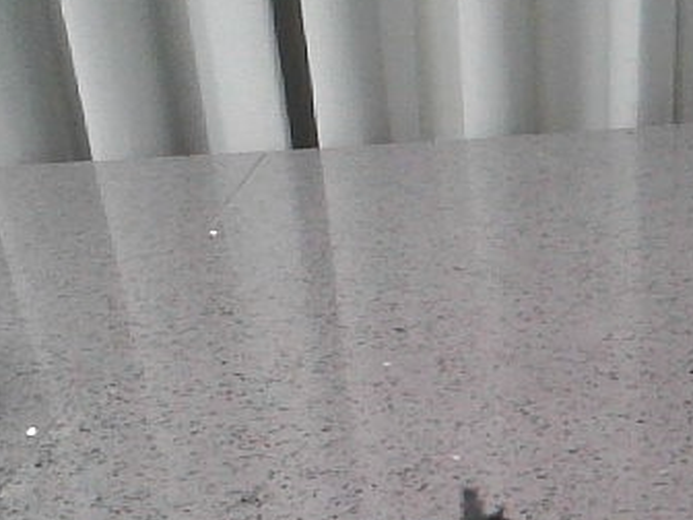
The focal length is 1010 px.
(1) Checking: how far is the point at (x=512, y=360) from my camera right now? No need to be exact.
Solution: 39 centimetres.
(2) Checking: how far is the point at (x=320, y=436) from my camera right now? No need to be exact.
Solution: 35 centimetres.
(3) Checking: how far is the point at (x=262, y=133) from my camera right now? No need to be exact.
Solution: 79 centimetres.
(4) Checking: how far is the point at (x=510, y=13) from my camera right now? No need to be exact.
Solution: 73 centimetres.
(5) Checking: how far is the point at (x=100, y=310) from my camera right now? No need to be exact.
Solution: 50 centimetres.
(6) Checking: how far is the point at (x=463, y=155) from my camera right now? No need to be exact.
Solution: 71 centimetres.
